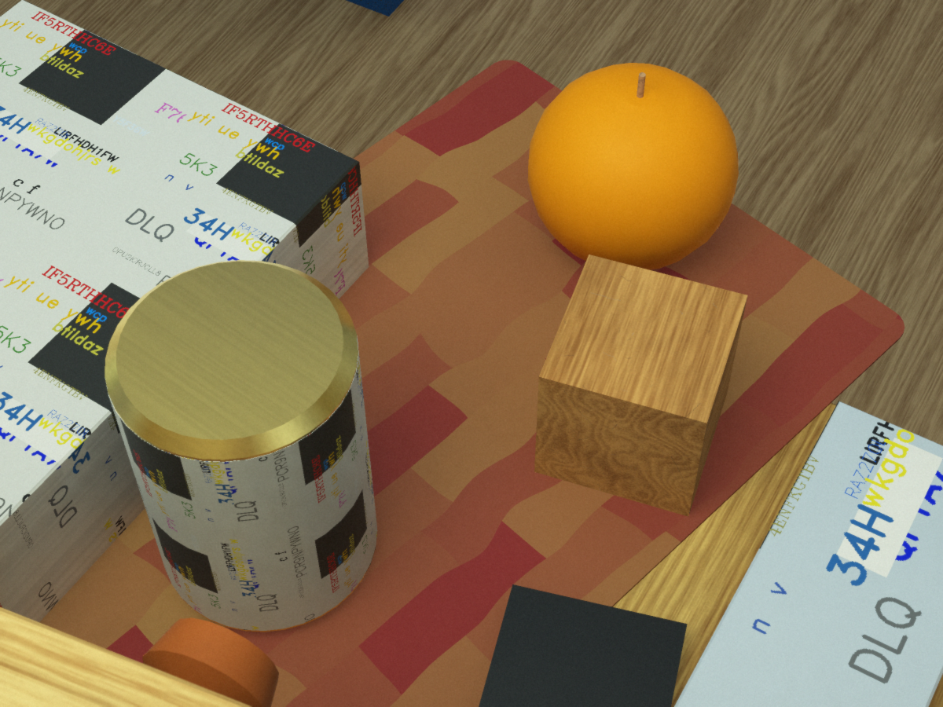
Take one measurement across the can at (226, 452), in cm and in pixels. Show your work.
Physical size ~ 7.2 cm
Opposite edges: (136, 482), (364, 408)
Size in pixels = sqrt((364 - 136)**2 + (482 - 408)**2) = 240 px
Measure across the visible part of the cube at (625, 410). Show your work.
Physical size ~ 8.0 cm
Opposite edges: (602, 491), (665, 274)
Size in pixels = sqrt((665 - 602)**2 + (491 - 274)**2) = 226 px
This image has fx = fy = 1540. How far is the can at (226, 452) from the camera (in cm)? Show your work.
Depth = focal length * physical size / size in pixels = 1540 * 7.2 / 240 = 46.2 cm
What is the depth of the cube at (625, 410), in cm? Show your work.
Depth = focal length * physical size / size in pixels = 1540 * 8.0 / 226 = 54.5 cm
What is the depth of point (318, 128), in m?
1.65
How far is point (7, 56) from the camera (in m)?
0.60
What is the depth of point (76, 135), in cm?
57.2
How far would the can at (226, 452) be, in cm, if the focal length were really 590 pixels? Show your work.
Depth = focal length * physical size / size in pixels = 590 * 7.2 / 240 = 17.7 cm
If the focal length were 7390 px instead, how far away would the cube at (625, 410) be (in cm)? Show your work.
Depth = focal length * physical size / size in pixels = 7390 * 8.0 / 226 = 261.6 cm
